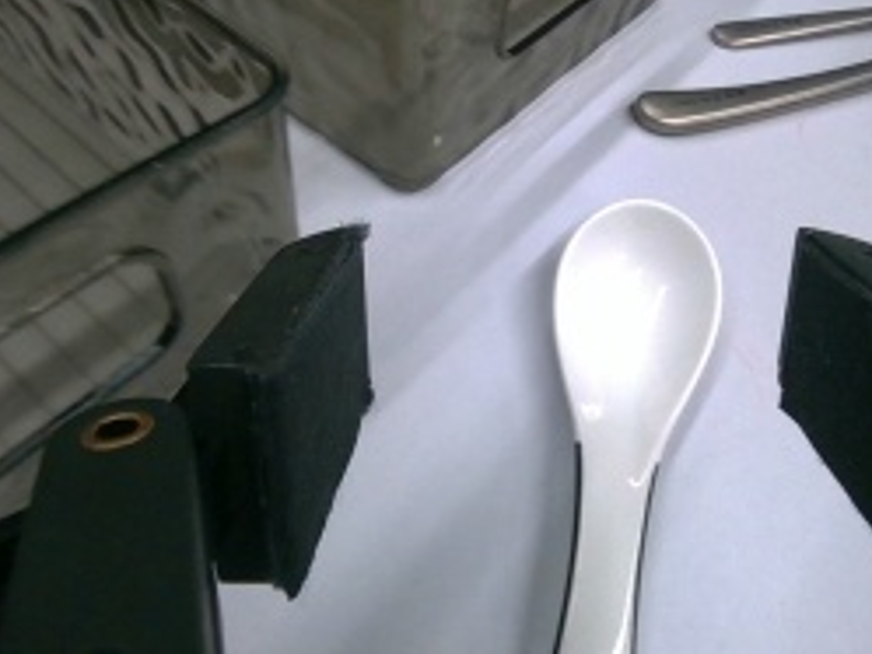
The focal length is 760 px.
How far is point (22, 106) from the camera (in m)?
0.224
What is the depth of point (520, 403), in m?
0.187
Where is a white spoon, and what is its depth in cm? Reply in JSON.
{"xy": [628, 323], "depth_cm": 20.4}
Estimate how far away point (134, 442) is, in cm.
6.4
